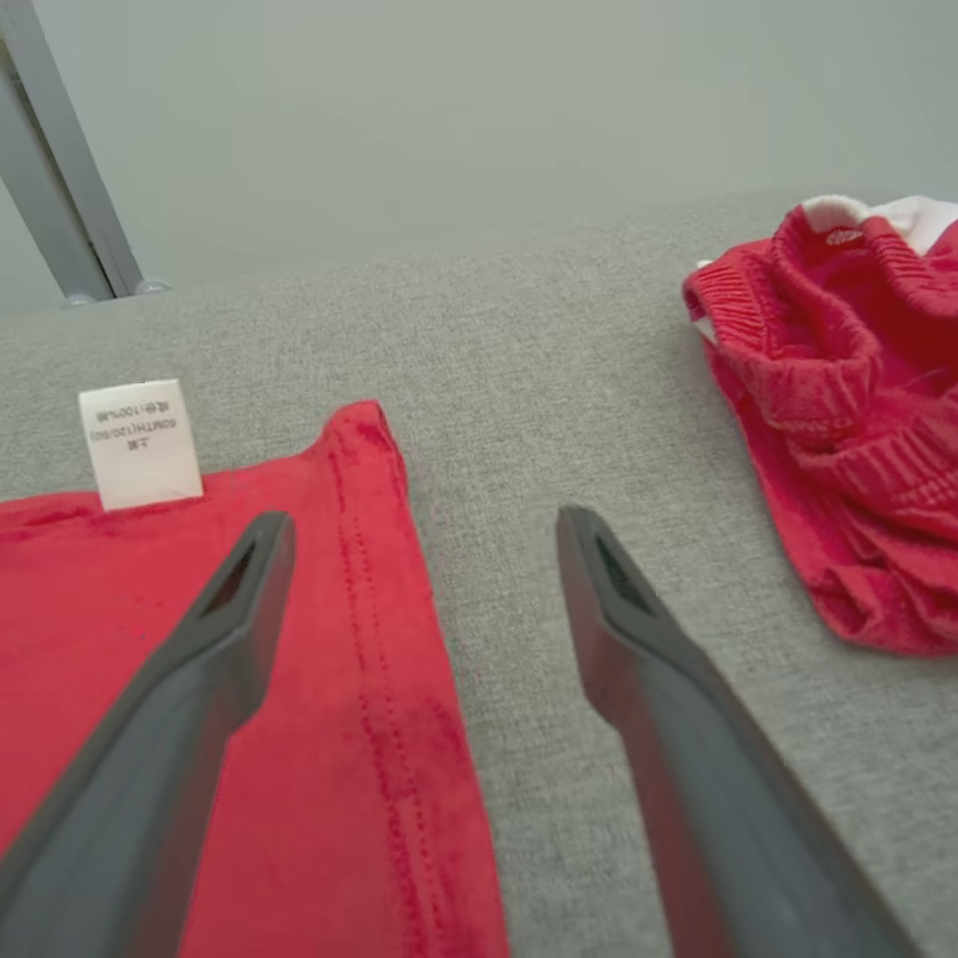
1. Grasp planning: width of the small white care label @ (140, 445) (centimetres)?
2.7
2. What's the range from the camera to the small white care label @ (140, 445) (centimetres)?
17.4
3. Give me the depth of the elastic waistband @ (948, 398). Answer in centimetres.
13.3
